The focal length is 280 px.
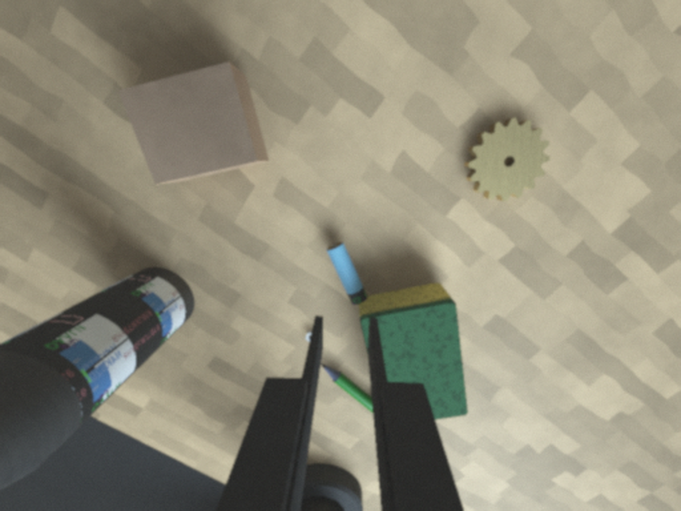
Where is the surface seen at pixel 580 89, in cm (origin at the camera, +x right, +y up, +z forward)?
(15.7, 10.9, 18.4)

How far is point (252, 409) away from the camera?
0.909 feet

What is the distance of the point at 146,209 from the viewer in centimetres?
21.6

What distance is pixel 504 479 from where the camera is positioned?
0.299 m

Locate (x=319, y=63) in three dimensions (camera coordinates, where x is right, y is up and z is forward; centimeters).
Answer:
(-1.3, 12.5, 18.3)

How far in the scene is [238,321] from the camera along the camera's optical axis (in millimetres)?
246

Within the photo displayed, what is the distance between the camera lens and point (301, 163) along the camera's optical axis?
203 mm

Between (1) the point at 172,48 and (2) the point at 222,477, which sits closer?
(1) the point at 172,48

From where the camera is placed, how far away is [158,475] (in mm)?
1530

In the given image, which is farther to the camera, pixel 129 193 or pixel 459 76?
pixel 129 193

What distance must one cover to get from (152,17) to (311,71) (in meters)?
0.104

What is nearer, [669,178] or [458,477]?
[669,178]

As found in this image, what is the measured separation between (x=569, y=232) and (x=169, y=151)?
0.288 meters

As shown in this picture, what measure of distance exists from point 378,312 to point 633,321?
22.2cm

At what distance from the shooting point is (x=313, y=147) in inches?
7.85

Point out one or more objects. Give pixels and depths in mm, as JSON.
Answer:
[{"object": "sponge", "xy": [420, 343], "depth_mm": 208}, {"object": "battery", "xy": [347, 273], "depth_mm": 214}, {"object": "block", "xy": [196, 123], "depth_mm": 170}, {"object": "gear", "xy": [519, 157], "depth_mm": 191}, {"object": "pen", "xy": [350, 387], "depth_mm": 253}, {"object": "bottle", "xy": [81, 362], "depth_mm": 142}]

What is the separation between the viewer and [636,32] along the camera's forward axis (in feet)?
0.571

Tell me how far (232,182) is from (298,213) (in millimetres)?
53
